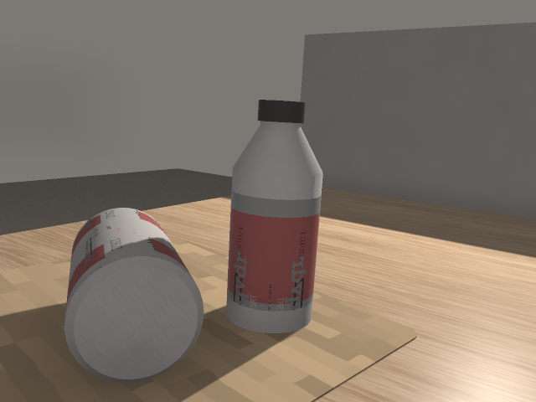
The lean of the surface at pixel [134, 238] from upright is 88°.
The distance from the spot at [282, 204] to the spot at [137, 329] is 11 cm.
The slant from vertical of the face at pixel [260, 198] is 1°.
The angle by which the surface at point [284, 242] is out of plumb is 0°.
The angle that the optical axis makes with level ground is 11°.
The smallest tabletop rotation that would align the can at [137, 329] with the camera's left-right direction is 69°.
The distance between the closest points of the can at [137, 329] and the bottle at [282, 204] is 3 cm.
